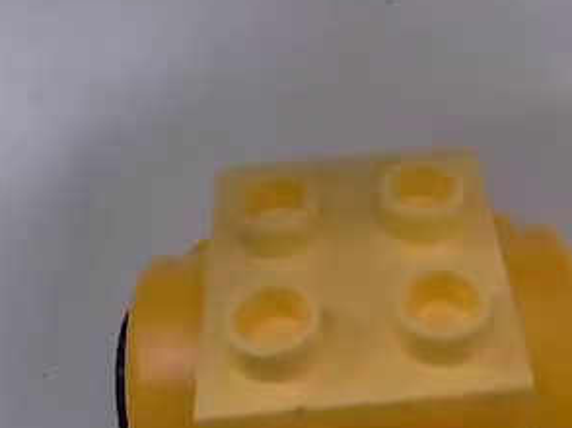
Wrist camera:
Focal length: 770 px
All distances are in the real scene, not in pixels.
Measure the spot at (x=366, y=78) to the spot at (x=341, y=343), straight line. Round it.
11 cm
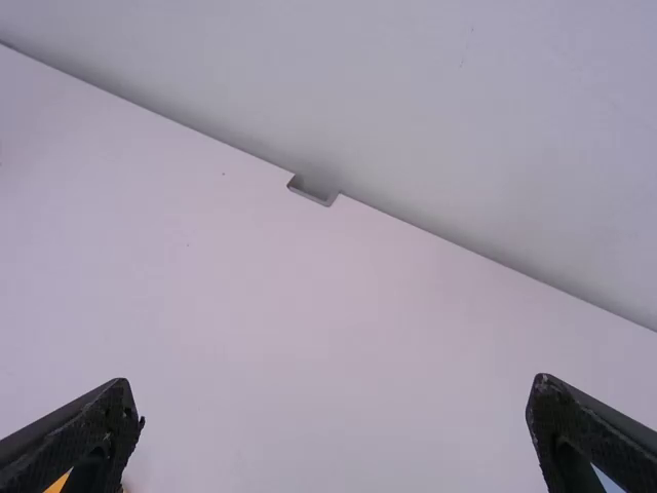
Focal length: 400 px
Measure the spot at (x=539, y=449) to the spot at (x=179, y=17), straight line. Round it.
56 cm
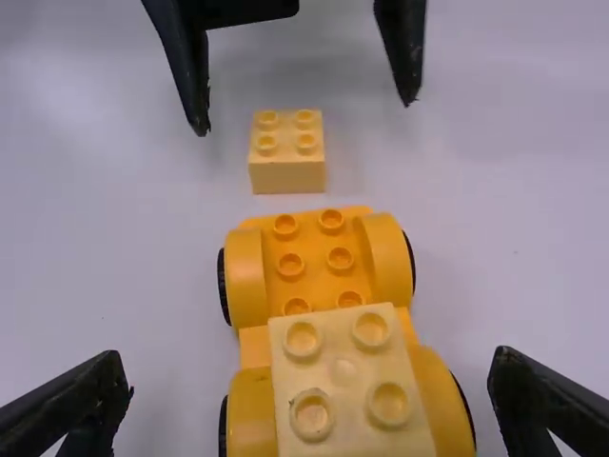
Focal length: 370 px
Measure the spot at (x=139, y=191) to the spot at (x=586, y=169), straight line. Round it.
21 cm
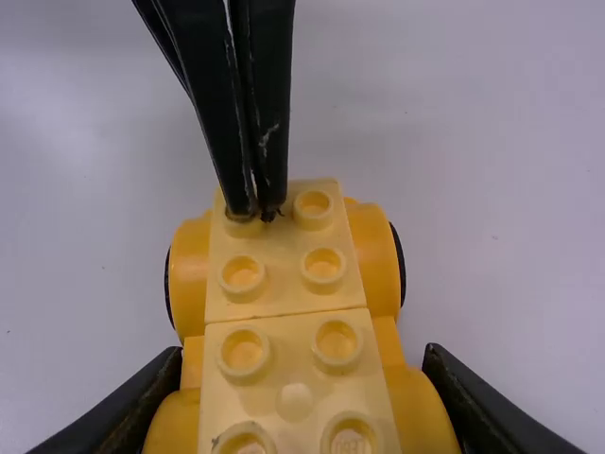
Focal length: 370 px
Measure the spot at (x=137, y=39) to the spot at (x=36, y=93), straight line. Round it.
7 cm
